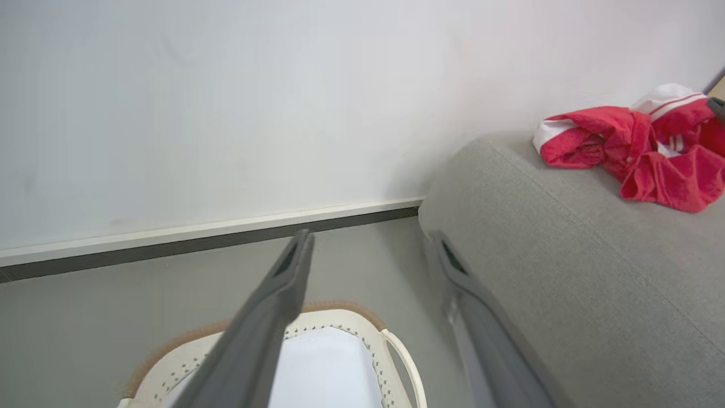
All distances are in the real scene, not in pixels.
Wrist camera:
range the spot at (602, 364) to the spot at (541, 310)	9 centimetres
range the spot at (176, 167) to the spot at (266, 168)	14 centimetres
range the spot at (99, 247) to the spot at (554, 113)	106 centimetres
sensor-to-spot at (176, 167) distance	43 centimetres
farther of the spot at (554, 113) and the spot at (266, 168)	The spot at (554, 113)
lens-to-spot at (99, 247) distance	45 centimetres
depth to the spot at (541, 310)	38 centimetres
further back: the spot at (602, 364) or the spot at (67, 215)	The spot at (67, 215)
